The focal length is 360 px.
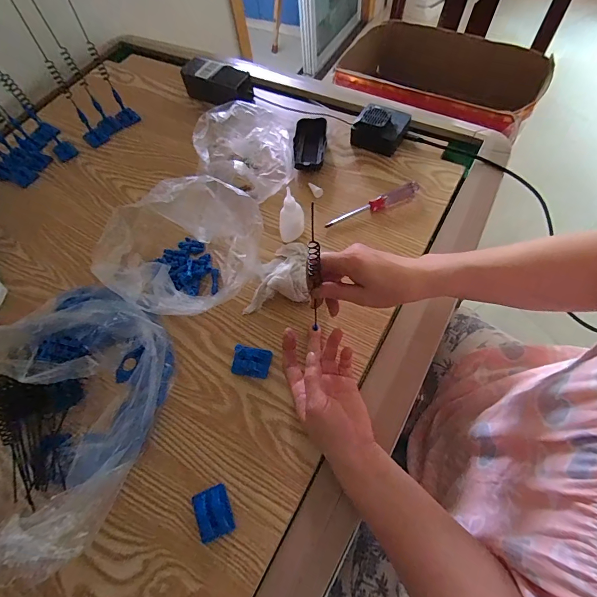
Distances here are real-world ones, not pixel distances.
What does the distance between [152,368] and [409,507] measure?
0.291m

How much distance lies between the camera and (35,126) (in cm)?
67.8

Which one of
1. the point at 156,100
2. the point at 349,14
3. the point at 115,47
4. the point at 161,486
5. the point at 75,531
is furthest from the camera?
the point at 349,14

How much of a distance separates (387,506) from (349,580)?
22.0 cm

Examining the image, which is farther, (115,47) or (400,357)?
(115,47)

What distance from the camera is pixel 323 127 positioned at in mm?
606

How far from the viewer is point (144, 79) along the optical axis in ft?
2.498

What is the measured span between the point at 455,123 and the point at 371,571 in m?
0.696

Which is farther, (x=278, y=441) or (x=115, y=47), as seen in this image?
(x=115, y=47)

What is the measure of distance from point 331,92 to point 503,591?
750mm

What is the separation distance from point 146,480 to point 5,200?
55.2cm

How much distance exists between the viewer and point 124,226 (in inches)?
16.50

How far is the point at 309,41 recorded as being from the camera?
200.6cm

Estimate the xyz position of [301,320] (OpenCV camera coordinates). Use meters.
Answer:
(0.004, 0.028, 0.458)

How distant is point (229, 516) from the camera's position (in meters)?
0.358

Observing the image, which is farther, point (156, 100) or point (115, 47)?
point (115, 47)

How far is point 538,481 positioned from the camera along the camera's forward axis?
0.309 meters

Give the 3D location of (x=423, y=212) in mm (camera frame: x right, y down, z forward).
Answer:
(185, -127, 531)

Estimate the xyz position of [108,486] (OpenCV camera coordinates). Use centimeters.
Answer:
(-17.6, 17.3, 33.1)

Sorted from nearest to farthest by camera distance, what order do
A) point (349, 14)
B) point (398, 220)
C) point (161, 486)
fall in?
point (161, 486) → point (398, 220) → point (349, 14)

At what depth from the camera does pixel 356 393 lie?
0.392 m

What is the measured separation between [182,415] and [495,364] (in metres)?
0.445

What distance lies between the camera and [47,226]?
1.922 feet
